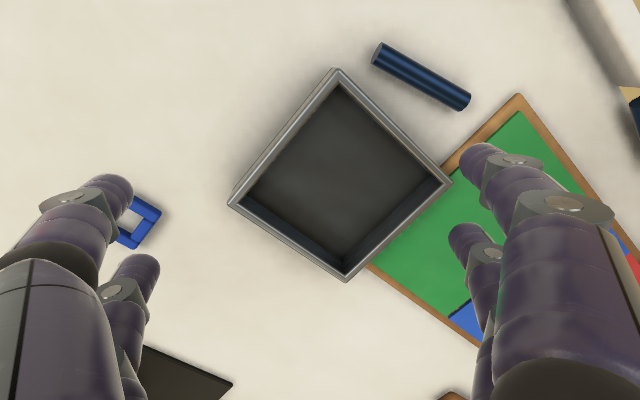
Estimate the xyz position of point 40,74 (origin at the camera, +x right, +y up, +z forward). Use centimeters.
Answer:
(-19.5, 8.7, 20.7)

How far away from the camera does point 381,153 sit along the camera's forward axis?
0.811ft

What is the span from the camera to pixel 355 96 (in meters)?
0.204

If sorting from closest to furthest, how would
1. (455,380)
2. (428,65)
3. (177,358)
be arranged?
(428,65)
(177,358)
(455,380)

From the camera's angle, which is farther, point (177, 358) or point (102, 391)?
point (177, 358)

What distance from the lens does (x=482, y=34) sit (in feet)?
0.727

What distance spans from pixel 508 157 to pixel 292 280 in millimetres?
232

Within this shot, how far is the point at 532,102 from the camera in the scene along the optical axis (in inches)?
9.70

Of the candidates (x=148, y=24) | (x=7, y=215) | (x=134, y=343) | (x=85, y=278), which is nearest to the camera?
(x=85, y=278)

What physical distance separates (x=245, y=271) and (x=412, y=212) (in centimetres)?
16.7

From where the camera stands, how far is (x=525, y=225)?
0.077m

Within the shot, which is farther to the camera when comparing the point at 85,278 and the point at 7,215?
the point at 7,215

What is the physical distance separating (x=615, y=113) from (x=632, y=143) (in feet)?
0.130

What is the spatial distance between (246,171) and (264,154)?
0.037 metres

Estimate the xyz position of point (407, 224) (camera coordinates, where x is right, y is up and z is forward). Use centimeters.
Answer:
(7.4, -2.1, 25.0)

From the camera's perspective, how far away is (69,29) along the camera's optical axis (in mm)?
198

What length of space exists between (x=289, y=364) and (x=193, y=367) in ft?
0.355

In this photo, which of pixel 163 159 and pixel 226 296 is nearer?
pixel 163 159

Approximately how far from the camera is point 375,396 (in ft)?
1.292

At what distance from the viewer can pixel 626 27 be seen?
219mm

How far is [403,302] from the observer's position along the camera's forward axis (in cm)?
32.8

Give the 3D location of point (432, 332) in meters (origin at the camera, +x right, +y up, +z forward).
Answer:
(0.133, -0.157, 0.352)

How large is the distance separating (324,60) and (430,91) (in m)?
0.082
